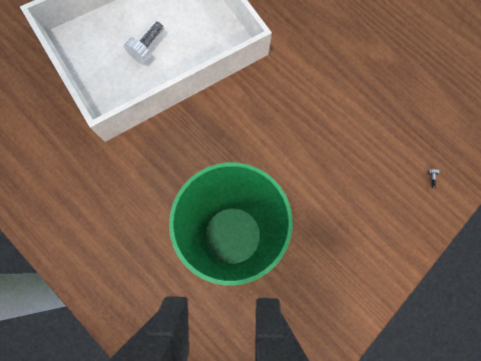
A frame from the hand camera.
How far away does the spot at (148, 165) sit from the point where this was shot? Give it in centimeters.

37.4 centimeters.

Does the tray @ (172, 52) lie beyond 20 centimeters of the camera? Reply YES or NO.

YES.

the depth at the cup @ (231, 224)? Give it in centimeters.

35.4 centimeters.

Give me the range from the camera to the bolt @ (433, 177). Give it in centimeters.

36.7 centimeters.

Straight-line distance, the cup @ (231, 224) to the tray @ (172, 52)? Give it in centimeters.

22.2 centimeters.

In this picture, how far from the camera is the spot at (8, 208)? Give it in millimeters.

359 millimeters.

